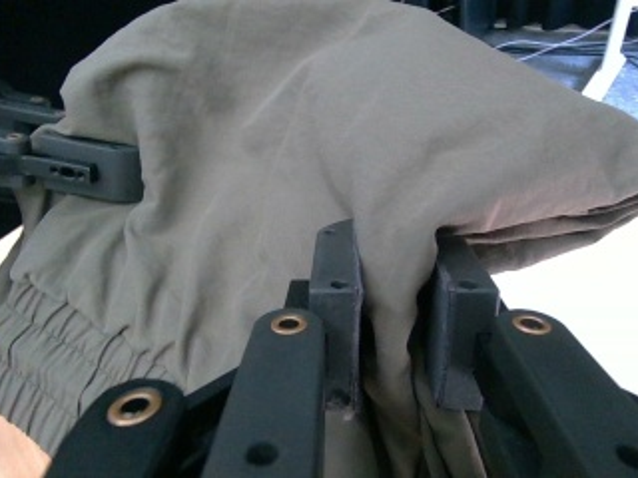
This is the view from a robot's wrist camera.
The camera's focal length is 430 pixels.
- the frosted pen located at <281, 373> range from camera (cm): frosted pen not visible
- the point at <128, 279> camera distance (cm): 17.3
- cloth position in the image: <319, 150>
